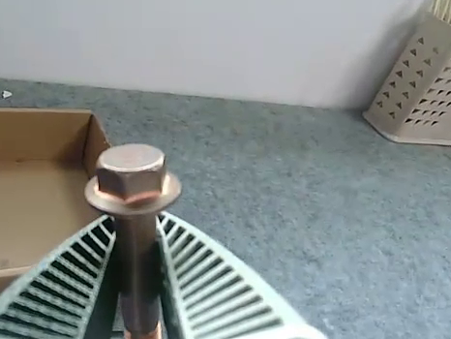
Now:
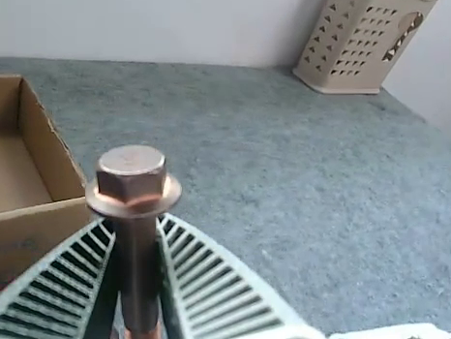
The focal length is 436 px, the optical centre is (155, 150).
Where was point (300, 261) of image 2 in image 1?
[364, 336]
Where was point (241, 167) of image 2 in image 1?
[304, 219]
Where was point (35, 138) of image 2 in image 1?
hidden
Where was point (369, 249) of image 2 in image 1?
[440, 329]
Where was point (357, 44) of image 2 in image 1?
[438, 93]
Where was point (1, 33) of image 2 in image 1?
[75, 63]
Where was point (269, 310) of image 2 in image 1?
on the gripper
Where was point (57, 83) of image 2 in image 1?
[123, 115]
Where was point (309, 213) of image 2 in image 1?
[375, 280]
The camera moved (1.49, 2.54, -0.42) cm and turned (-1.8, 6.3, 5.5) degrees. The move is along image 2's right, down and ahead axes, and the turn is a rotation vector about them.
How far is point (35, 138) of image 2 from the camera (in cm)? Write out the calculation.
In image 1: hidden, so can't triangulate
Depth ≈ 33.9 cm
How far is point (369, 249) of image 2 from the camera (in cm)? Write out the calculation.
In image 1: (440, 329)
Lens distortion: small
With the camera's turn undone = (440, 329) rotated by (1.8, -6.3, -5.5) degrees = (387, 279)
Shift in y = 279 - 249 = 30 px
Pixels from centre = 279 - 150 = 129 px
Depth = (focal length * move down - pixels from centre * move ahead) / shift = (436 * 2.54 - 129 * (-0.42)) / 30 = (1107.44 - (-54.18)) / 30 = 1161.62 / 30 = 38.7 cm
